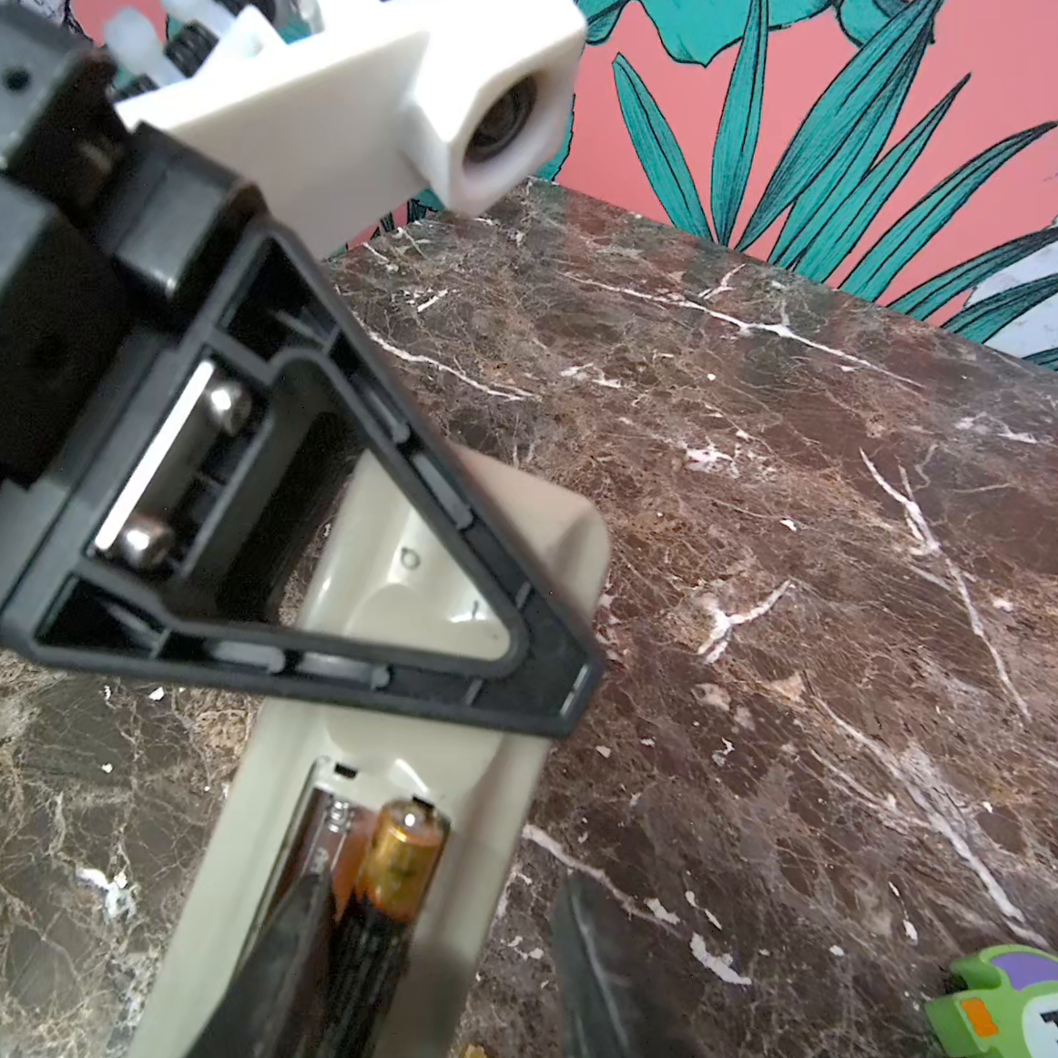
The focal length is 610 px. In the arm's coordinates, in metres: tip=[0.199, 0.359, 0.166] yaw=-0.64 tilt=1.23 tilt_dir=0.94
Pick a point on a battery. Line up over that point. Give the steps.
Battery: at (393, 870)
Going straight down, the gripper lands at: (432, 907)
Error right in the picture ~ -0.006 m
Error up in the picture ~ 0.003 m
Picture right, in the arm's axes = (cos(yaw), sin(yaw)) = (cos(-0.64), sin(-0.64)) = (0.802, -0.597)
Picture up, in the arm's axes = (-sin(yaw), cos(yaw)) = (0.597, 0.802)
Move = error right * picture right + error up * picture up = -0.006 * (0.802, -0.597) + 0.003 * (0.597, 0.802) = (-0.003, 0.006) m
New position = tip + move = (0.199, 0.359) + (-0.003, 0.006) = (0.196, 0.365) m
Distance to move = sqrt((-0.003)**2 + 0.006**2) = 0.007 m
Lined up to begin with (within 0.02 m)? 0.007 < 0.02, so yes
